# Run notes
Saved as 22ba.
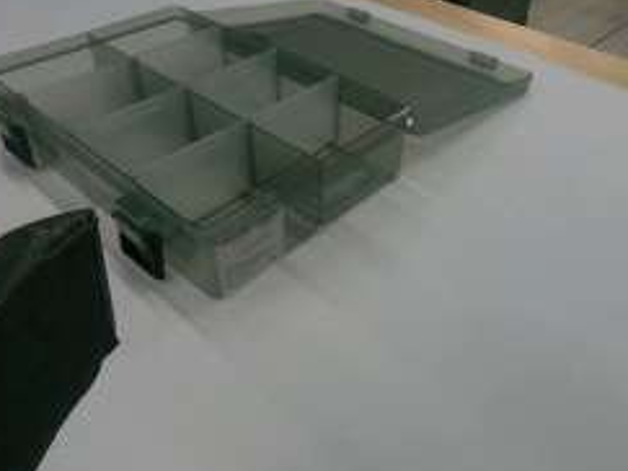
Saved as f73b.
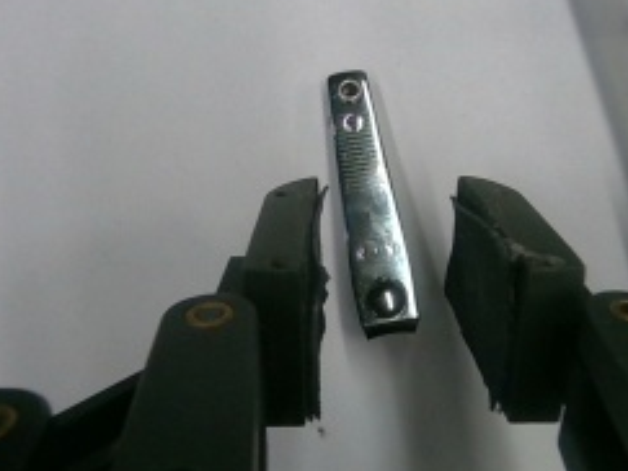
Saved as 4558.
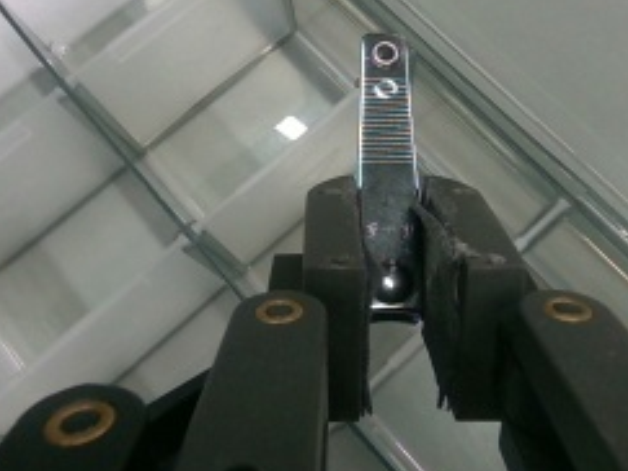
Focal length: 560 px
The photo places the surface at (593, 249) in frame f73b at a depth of 11.7 cm.
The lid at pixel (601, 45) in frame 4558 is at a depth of 16.5 cm.
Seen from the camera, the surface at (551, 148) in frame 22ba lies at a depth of 32.1 cm.
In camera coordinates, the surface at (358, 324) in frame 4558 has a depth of 8.1 cm.
